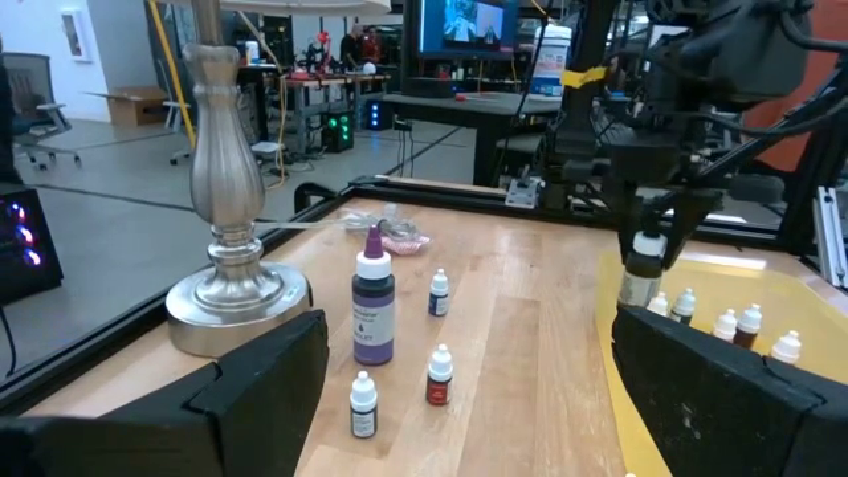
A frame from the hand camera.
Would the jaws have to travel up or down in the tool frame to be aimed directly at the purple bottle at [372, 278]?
To aim directly at the purple bottle at [372, 278], the end effector must shift, in its own frame, down.
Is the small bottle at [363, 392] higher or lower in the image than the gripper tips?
In the image, the small bottle at [363, 392] appears lower than the gripper tips.
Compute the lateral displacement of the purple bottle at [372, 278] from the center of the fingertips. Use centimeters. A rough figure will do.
5 cm left, more or less.
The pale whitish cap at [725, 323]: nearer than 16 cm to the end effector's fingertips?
Nope.
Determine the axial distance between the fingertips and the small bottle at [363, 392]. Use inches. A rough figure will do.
Around 5 in to go.
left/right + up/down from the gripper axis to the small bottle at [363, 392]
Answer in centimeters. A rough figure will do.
Aligning the claw with the small bottle at [363, 392] in the tool frame takes 5 cm left and 13 cm down.
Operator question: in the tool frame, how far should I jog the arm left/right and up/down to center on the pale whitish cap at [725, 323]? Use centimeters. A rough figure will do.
Aligning the claw with the pale whitish cap at [725, 323] in the gripper's own frame takes 26 cm right and 14 cm down.
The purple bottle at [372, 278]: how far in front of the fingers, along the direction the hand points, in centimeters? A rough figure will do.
Looks like 20 cm.
